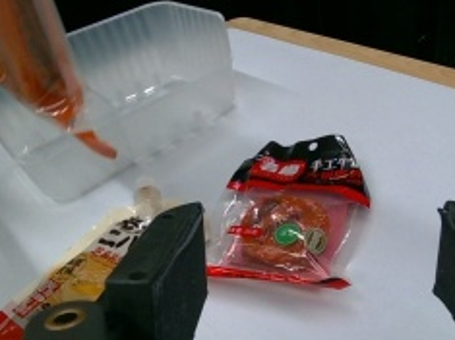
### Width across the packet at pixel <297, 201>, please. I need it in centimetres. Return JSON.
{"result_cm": 10.6}

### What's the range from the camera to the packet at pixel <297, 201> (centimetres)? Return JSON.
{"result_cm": 30.2}

